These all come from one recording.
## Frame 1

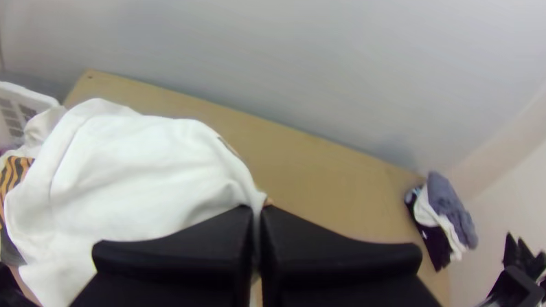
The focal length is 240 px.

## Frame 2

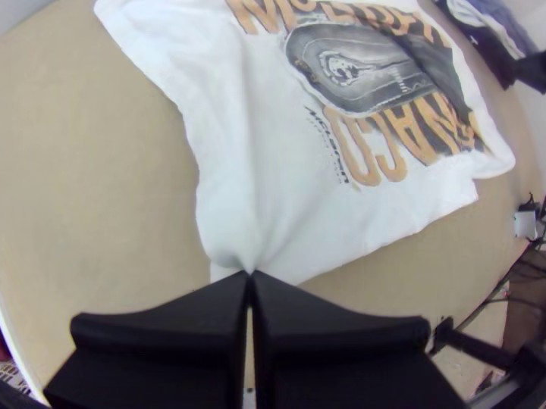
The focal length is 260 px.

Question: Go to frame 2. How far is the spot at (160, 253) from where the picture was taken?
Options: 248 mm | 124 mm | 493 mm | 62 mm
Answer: 248 mm

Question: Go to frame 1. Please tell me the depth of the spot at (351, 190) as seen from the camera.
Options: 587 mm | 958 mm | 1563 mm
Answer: 587 mm

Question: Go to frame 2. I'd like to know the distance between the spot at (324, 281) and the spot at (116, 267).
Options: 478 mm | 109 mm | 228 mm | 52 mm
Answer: 228 mm

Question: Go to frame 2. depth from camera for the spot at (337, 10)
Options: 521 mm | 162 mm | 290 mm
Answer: 290 mm

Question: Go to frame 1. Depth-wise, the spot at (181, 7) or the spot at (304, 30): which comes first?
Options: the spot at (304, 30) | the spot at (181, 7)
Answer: the spot at (181, 7)

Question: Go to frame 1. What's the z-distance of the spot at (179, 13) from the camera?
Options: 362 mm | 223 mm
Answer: 362 mm

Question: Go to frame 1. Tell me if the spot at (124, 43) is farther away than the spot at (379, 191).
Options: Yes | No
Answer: No

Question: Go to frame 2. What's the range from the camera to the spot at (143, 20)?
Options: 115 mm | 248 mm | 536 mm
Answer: 248 mm

